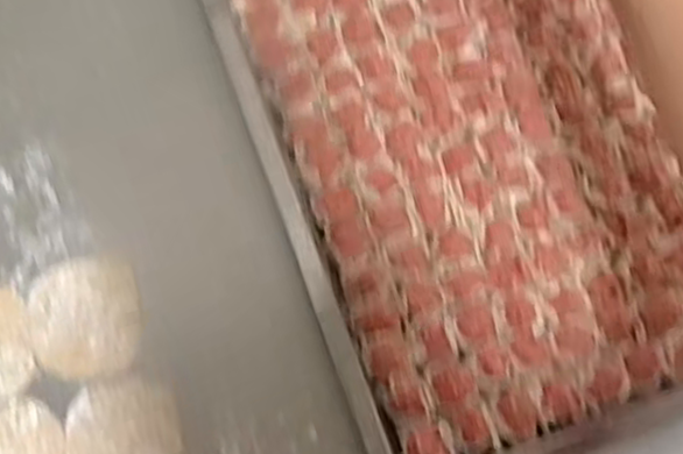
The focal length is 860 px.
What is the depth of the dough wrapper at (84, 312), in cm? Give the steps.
Edges: (83, 257), (83, 383)
Real size ≈ 8.9 cm
Apparent size = 383 − 257 = 126 px
Depth = focal length × real size ÷ apparent size = 860 × 8.9 ÷ 126 = 60.7 cm
